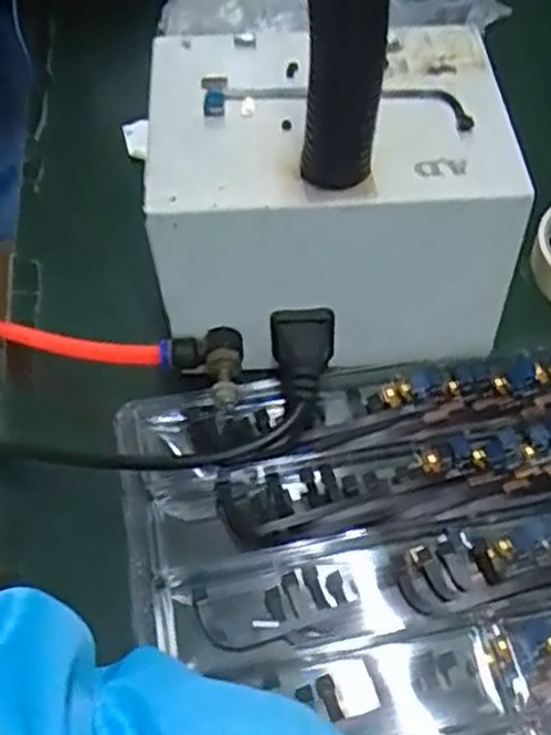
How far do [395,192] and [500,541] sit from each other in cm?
15.1

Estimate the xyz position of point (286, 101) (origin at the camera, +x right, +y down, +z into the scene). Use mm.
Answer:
(5, -117, 358)

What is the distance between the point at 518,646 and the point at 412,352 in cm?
15.0

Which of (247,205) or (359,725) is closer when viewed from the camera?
(359,725)

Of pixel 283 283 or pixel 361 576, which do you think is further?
pixel 283 283

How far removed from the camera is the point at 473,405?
1.196 ft

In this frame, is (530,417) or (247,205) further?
(530,417)

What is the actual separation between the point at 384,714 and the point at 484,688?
0.130ft

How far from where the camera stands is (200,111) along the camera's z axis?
1.151 ft

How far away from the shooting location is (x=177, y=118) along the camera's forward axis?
34.2cm

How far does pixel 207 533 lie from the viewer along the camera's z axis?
34.5cm

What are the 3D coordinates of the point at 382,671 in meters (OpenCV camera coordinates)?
(0.042, 0.119, 0.296)

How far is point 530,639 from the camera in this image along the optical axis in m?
0.299

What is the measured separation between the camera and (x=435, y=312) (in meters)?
0.368

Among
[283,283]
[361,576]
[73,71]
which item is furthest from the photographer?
[73,71]

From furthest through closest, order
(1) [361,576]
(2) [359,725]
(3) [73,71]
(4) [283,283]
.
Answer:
(3) [73,71] > (4) [283,283] > (1) [361,576] > (2) [359,725]

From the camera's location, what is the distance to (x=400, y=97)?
0.360m

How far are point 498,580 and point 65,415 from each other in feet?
0.691

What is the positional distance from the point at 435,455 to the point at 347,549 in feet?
0.200

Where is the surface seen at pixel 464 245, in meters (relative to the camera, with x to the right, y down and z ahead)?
(0.081, -0.052, 0.336)

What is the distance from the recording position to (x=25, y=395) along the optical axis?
38.3cm

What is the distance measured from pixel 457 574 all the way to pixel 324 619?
0.058m

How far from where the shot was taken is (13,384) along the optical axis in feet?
1.267
